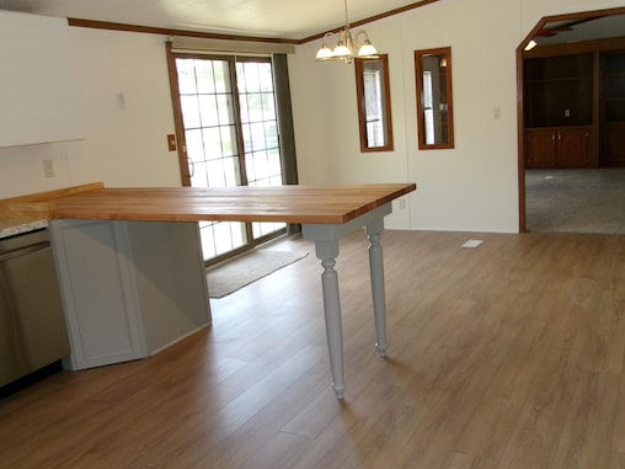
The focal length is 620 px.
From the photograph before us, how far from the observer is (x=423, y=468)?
2.42 meters

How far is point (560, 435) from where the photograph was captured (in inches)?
101

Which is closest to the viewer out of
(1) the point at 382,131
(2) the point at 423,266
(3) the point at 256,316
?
(3) the point at 256,316

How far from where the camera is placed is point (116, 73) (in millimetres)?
4791

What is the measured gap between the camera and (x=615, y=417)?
8.65ft

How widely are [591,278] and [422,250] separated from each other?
169cm

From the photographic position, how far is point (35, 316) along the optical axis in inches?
135

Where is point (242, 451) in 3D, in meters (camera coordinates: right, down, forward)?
(-0.30, 0.93, 2.67)

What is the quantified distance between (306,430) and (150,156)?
3.05m

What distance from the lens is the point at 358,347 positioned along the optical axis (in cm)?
368

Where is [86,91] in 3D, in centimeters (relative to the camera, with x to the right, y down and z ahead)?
(-162, -103, 454)

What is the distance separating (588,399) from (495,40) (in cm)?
413

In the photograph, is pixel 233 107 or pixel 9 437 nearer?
pixel 9 437

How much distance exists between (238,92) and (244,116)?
0.79 ft

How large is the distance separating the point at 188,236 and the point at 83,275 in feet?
2.44

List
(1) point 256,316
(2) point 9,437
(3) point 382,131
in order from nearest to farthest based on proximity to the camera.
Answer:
(2) point 9,437 → (1) point 256,316 → (3) point 382,131

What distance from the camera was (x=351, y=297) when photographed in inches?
183

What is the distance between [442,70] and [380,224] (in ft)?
11.9

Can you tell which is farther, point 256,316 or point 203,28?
point 203,28

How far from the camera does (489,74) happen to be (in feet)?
19.9

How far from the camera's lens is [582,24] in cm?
963

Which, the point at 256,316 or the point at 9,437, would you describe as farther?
the point at 256,316

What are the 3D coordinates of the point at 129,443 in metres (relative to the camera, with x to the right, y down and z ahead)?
(-0.82, 0.94, 2.82)
